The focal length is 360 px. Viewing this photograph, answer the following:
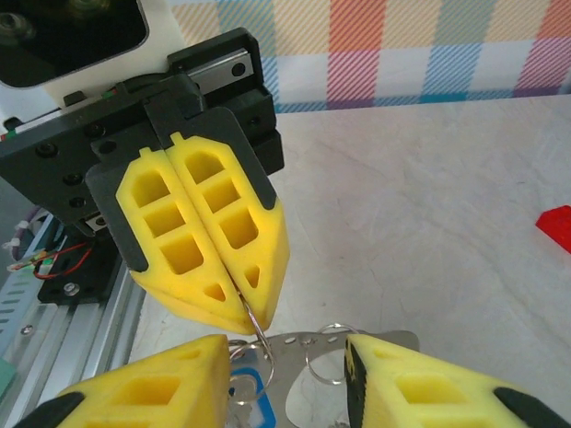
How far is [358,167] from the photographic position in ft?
1.619

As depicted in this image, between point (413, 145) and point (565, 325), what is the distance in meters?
0.294

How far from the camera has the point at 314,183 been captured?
0.474 metres

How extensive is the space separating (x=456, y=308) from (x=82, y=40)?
0.343 m

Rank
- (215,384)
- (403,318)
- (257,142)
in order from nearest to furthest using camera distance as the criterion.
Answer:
(215,384) < (257,142) < (403,318)

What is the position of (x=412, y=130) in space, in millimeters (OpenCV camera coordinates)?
(195, -129, 559)

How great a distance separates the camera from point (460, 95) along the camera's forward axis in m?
0.677

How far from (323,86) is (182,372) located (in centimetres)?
63.9

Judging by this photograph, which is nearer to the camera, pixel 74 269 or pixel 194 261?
pixel 194 261

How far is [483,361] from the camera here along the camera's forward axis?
11.64 inches

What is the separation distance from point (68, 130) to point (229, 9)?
519mm

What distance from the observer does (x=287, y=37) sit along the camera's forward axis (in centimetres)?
58.6

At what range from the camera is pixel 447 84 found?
66.1 centimetres

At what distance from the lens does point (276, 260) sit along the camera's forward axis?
0.112 m

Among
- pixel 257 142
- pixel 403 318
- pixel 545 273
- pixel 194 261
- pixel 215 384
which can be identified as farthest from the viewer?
pixel 545 273

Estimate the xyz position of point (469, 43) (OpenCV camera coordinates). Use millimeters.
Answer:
(310, -288, 612)

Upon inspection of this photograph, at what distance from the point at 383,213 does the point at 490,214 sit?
122mm

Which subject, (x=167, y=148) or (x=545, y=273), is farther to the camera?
(x=545, y=273)

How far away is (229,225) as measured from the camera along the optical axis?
0.113 m

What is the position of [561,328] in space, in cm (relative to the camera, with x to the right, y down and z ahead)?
(24.0, 9.9, 31.4)

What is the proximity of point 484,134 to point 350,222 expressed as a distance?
28.4 centimetres

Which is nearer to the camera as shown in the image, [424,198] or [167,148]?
[167,148]

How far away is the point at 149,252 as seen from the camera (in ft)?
0.350
